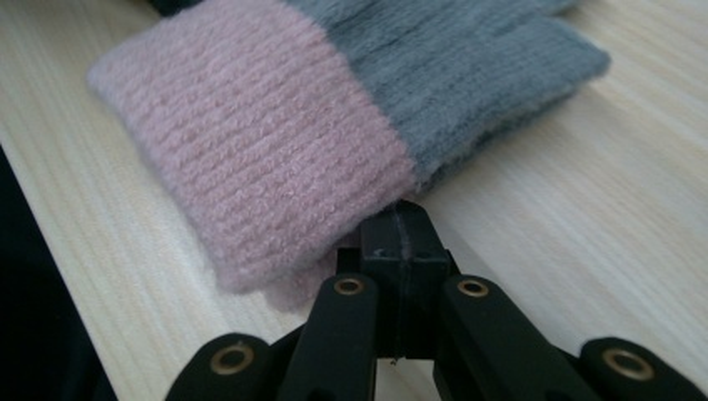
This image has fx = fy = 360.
The picture puts point column 291, row 149 at a depth of 92 mm.
The picture puts point column 288, row 197 at a depth of 90 mm.
The picture puts point column 683, row 241 at a depth of 105 mm.
The picture puts point column 328, row 304 at a depth of 63 mm.
The picture puts point column 241, row 59 at a depth of 95 mm.
The picture puts point column 37, row 179 at a depth of 140 mm.
The distance between the lens and point column 439, row 161 is 103 mm.
The actual distance between point column 291, row 149 and point column 683, row 241 is close to 116 mm.
